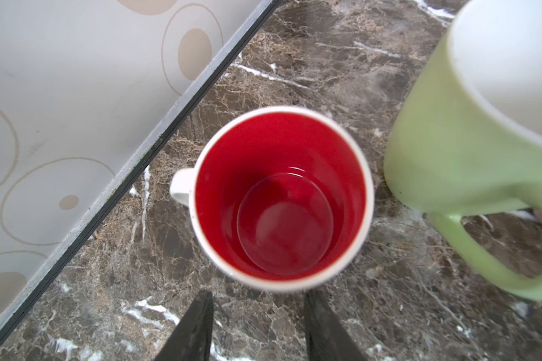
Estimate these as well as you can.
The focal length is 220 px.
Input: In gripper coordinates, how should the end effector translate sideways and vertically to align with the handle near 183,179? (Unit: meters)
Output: left: 0.039 m, up: 0.035 m
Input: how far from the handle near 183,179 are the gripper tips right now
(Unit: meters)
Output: 0.070 m
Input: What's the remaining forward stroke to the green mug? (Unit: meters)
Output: 0.017 m
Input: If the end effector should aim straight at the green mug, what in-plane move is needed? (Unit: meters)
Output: right: 0.086 m, up: 0.060 m
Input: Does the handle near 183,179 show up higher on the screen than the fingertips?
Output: yes
